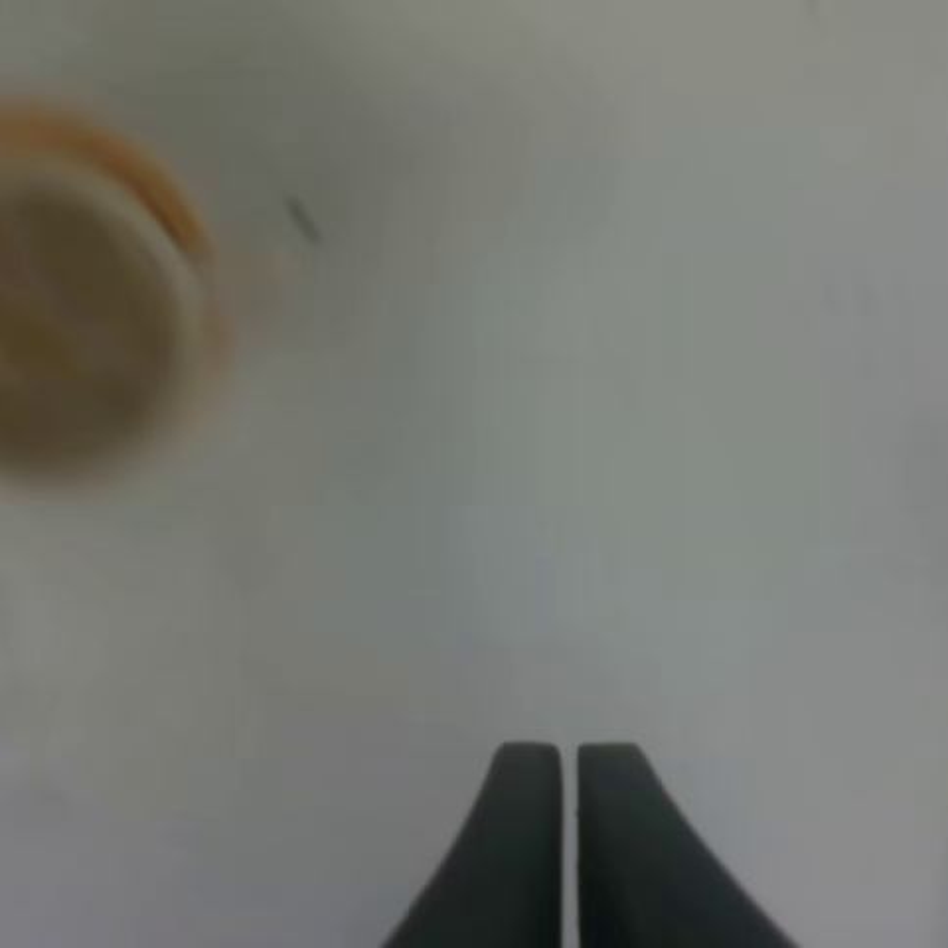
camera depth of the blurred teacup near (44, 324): 24.3 centimetres
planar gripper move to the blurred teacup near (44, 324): left 10.3 centimetres / up 1.0 centimetres
